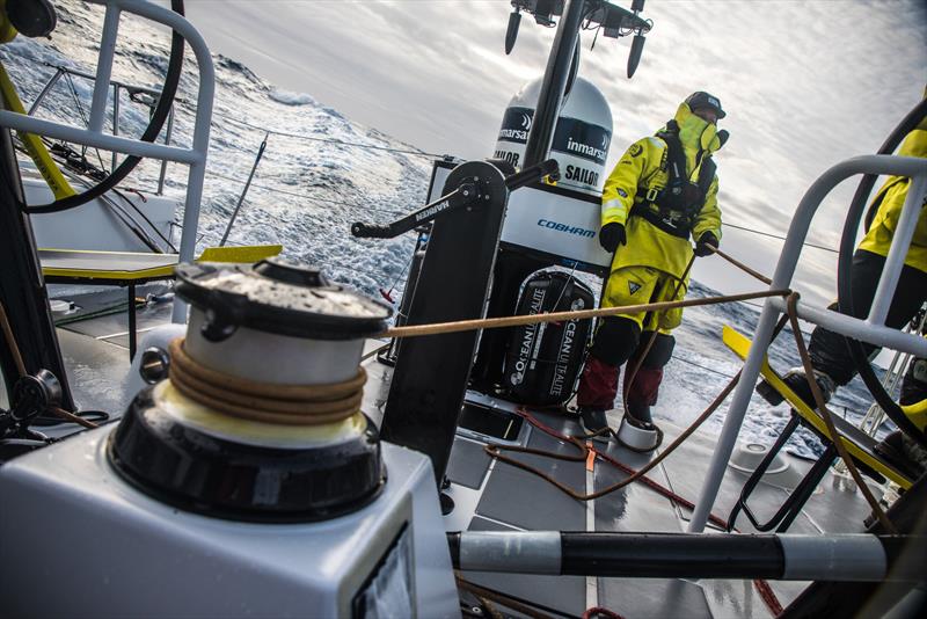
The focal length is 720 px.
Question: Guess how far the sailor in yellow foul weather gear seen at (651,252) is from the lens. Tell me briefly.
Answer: I'd estimate 337 centimetres.

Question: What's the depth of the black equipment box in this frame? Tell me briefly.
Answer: Somewhere near 345 centimetres.

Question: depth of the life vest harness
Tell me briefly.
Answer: Somewhere near 343 centimetres.

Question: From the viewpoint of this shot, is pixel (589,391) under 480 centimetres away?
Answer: Yes

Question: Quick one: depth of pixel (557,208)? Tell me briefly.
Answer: It's about 360 centimetres away.

